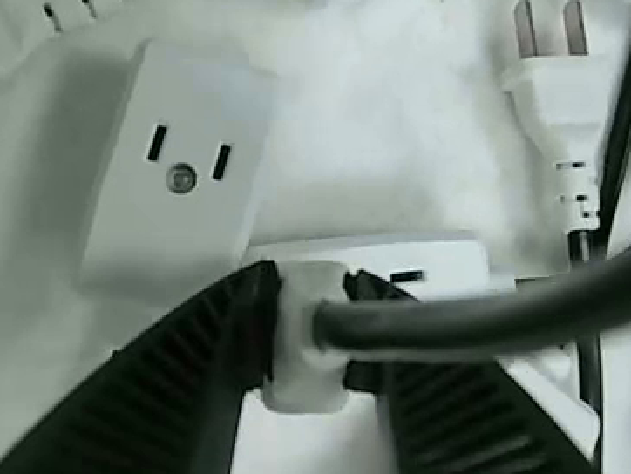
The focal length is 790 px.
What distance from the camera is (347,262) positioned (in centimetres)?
16.3

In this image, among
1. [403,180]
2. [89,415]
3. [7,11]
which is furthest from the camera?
[403,180]

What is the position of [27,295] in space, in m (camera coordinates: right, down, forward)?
(-0.055, 0.011, 0.154)

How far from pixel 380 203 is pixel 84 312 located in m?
0.064

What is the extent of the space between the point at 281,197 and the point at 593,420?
7.8 cm

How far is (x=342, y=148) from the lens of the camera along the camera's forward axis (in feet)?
0.552

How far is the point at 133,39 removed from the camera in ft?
0.521

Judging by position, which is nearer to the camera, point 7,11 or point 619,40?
point 7,11

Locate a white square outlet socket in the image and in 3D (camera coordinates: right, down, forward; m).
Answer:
(178, 168), at (-0.025, -0.013, 0.145)

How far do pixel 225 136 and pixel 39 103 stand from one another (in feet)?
0.127

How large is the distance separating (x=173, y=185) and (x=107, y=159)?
0.041 ft

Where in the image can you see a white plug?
(298, 356)

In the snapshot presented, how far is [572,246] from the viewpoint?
0.178 metres

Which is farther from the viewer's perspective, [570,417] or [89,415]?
[570,417]

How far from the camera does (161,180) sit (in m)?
0.144

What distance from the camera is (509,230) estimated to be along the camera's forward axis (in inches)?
6.98

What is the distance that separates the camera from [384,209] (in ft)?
0.560

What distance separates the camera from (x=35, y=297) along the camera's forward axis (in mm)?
154

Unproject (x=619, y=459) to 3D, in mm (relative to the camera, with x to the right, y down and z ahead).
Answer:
(68, 50, 184)
